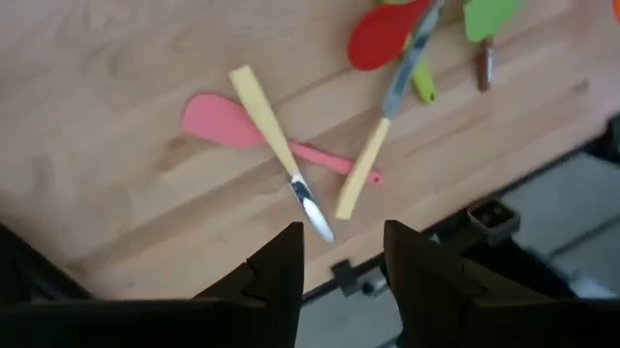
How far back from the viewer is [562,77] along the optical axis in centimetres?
35.7

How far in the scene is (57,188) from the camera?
9.72 inches

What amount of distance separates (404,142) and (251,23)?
0.187m

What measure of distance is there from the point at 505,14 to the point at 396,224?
0.286 metres

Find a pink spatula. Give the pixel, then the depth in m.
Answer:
(218,122), 0.261 m

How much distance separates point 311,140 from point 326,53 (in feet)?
0.256

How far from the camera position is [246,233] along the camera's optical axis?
0.318 meters

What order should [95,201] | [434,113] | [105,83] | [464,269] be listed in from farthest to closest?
1. [434,113]
2. [95,201]
3. [105,83]
4. [464,269]

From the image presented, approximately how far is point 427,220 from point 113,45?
358mm

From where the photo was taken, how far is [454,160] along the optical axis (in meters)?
0.357

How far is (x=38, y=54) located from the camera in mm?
209

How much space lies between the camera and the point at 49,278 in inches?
10.54

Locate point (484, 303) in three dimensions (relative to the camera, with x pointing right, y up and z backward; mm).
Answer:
(30, -22, -55)

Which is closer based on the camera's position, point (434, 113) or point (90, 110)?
point (90, 110)

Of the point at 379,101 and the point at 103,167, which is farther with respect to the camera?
the point at 379,101

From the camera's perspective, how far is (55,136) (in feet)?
0.760

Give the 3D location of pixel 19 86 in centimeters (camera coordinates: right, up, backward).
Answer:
(-20.0, 6.2, -21.3)

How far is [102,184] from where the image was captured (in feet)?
0.839
